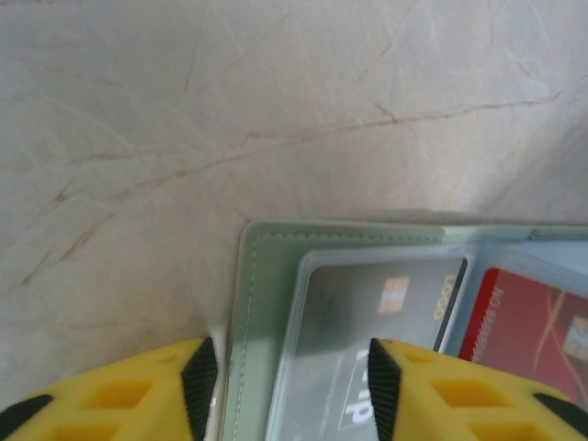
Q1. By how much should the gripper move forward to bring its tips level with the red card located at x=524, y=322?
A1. About 1.1 cm

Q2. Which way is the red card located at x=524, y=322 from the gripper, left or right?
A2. Right

